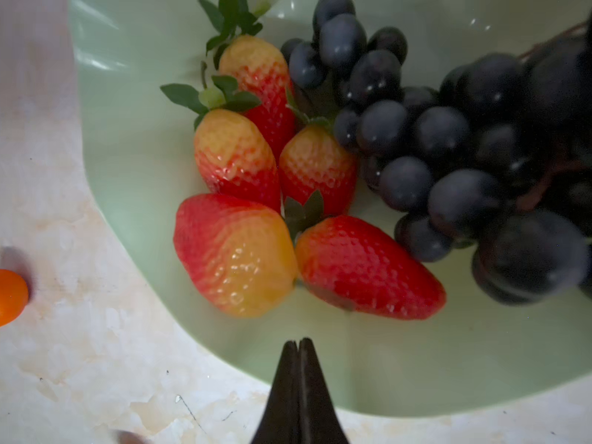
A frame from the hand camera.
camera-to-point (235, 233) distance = 0.09 m.
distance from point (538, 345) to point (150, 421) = 0.26 m.
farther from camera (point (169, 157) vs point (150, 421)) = Point (150, 421).
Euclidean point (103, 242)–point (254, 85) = 0.17 m.
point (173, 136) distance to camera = 0.12 m.
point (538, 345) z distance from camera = 0.08 m.
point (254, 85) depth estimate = 0.11 m.
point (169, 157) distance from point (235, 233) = 0.06 m.
